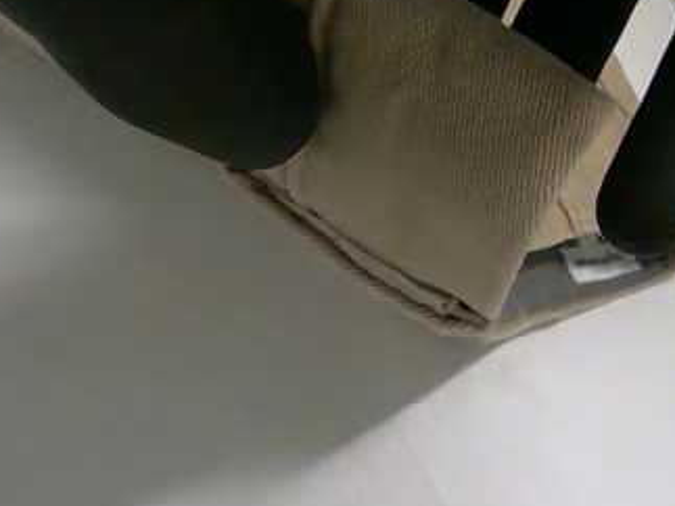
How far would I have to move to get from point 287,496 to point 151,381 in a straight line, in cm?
Roughly 4.7 centimeters.

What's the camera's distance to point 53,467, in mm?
I'd say 191 millimeters.

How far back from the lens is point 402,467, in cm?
Maybe 25.1 centimeters.

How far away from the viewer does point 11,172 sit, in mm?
I'd say 219 millimeters.

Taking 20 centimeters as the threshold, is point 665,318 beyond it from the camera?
Yes

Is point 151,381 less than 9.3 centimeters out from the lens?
No

